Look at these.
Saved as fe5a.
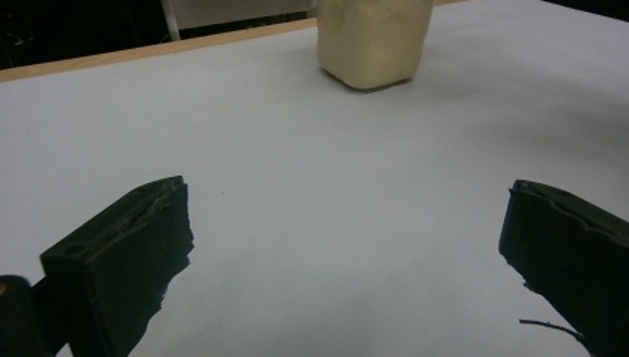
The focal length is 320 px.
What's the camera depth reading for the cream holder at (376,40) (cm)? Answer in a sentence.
Relative to the camera, the cream holder at (376,40) sits at a depth of 26.5 cm.
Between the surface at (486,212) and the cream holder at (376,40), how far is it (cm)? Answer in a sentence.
The distance from the cream holder at (376,40) to the surface at (486,212) is 16.0 cm.
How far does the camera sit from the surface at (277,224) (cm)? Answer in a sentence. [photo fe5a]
The distance from the camera to the surface at (277,224) is 18.6 cm.
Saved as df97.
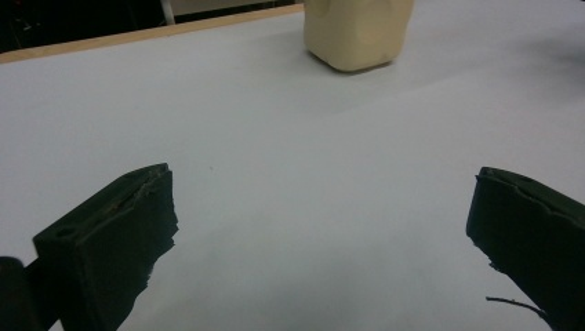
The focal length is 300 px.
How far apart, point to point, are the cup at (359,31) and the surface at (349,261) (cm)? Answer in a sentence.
The 3D distance between the cup at (359,31) and the surface at (349,261) comes to 19.9 cm.
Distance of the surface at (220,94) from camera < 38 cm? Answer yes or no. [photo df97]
yes
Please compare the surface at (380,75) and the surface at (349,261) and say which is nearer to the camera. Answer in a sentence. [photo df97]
In the comparison between the surface at (380,75) and the surface at (349,261), the closer to the camera is the surface at (349,261).
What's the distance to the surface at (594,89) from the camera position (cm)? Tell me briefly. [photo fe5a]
The depth of the surface at (594,89) is 31.4 cm.
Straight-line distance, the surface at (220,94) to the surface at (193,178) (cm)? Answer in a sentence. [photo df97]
The surface at (220,94) and the surface at (193,178) sit about 10.3 cm from each other.
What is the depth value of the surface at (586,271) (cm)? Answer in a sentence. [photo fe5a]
The z-distance from the camera to the surface at (586,271) is 6.6 cm.
